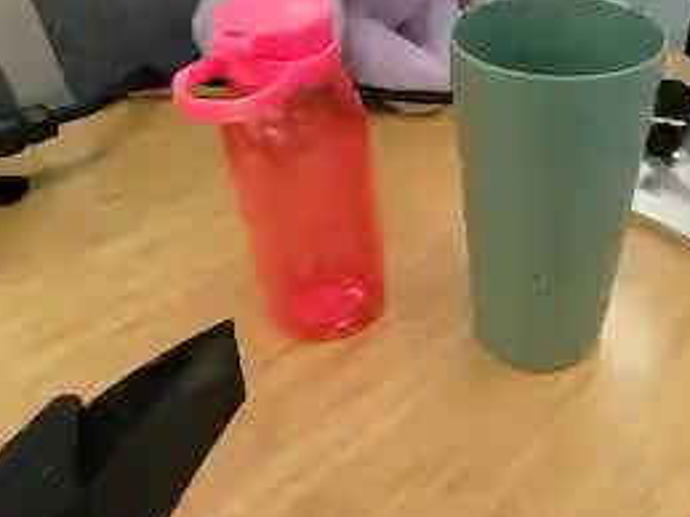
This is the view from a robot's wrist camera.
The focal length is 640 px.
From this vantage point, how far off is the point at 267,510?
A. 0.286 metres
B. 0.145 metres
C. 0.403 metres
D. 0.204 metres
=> A. 0.286 metres
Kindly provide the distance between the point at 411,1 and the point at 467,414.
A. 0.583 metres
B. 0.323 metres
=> B. 0.323 metres
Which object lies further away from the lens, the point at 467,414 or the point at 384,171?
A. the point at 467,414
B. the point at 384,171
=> B. the point at 384,171
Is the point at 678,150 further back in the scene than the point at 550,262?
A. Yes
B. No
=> A. Yes
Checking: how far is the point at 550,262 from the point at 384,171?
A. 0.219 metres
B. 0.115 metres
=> A. 0.219 metres
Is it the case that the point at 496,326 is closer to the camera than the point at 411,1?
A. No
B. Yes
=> B. Yes
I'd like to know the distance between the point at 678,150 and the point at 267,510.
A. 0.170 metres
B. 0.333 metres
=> B. 0.333 metres
